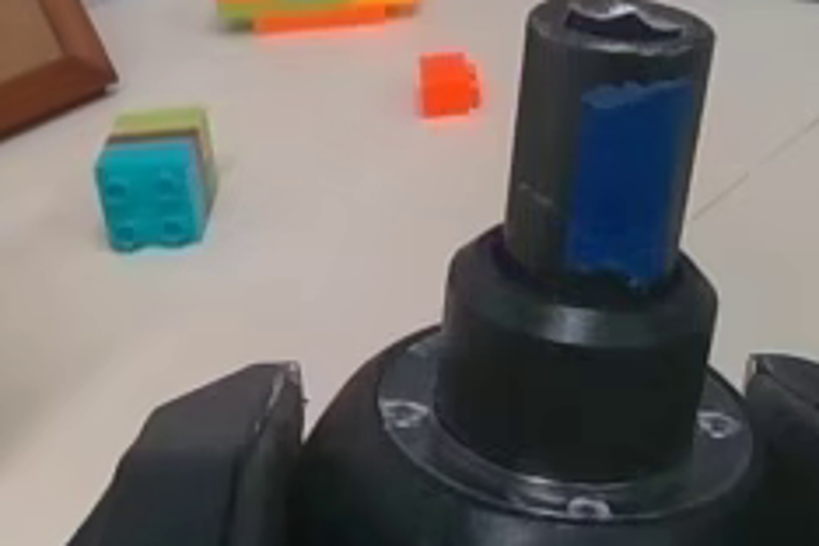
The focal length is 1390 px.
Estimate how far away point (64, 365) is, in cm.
40.2
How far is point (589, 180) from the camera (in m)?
0.076
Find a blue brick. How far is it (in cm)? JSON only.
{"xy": [152, 190], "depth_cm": 45.9}
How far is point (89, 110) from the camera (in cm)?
59.1
